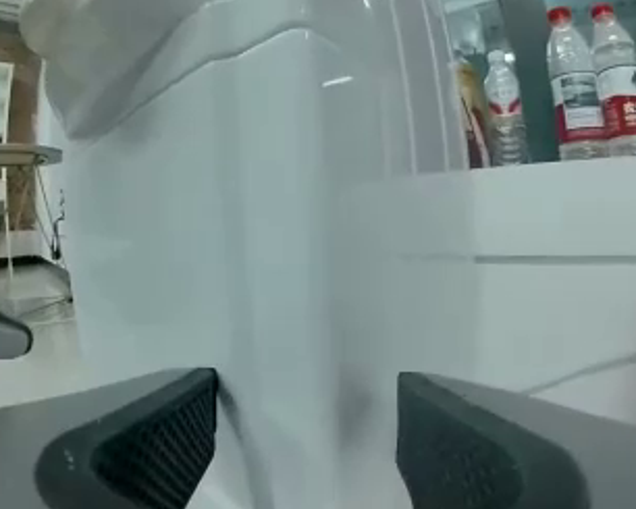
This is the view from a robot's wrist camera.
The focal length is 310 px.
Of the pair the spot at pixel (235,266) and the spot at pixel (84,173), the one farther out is the spot at pixel (84,173).
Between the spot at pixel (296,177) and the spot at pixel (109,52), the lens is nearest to the spot at pixel (296,177).
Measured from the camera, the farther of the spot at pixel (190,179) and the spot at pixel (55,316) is the spot at pixel (55,316).
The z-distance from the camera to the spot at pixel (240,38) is 86mm.
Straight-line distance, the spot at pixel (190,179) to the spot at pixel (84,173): 96mm.
